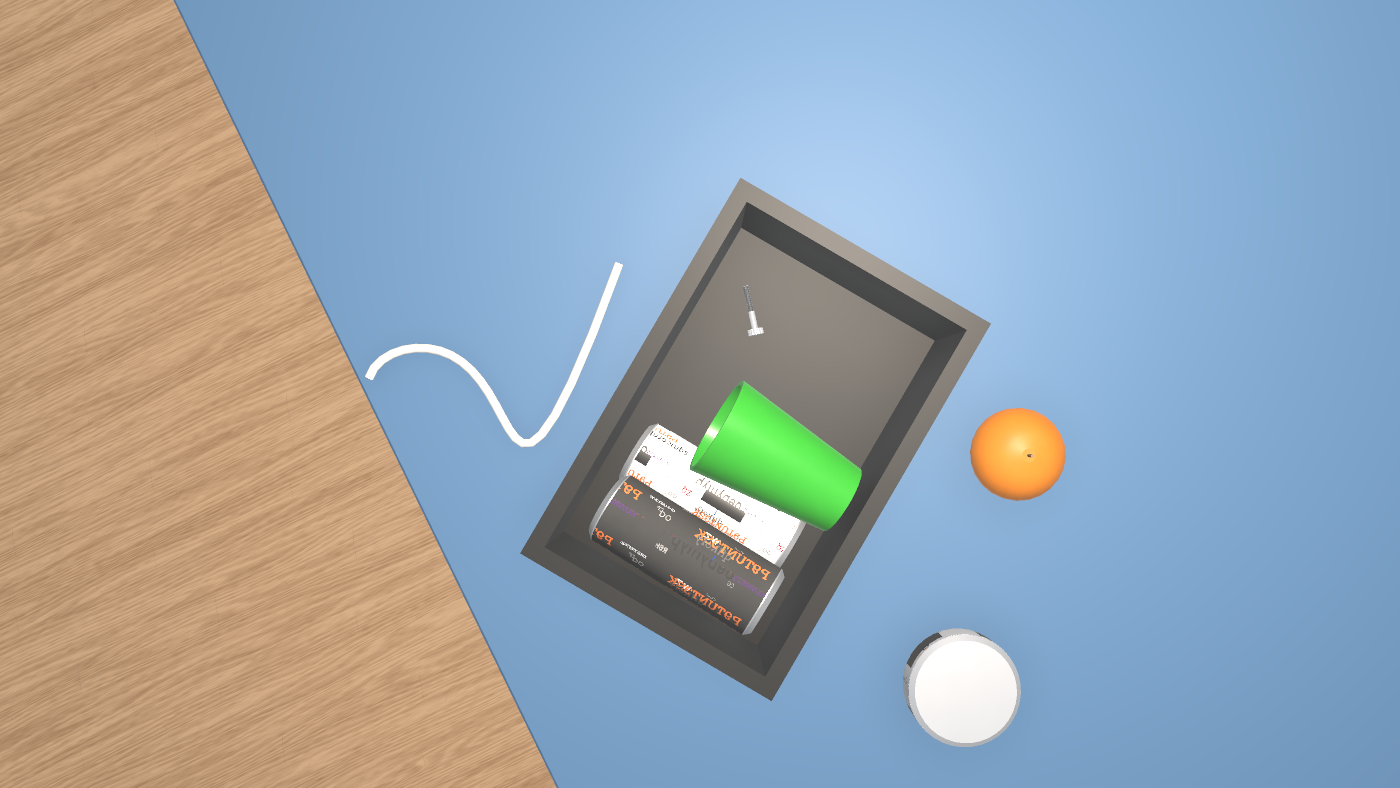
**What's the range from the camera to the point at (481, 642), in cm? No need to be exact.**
174 centimeters.

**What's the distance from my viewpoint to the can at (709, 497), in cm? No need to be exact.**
88 centimeters.

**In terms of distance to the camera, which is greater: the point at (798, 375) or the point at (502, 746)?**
The point at (502, 746).

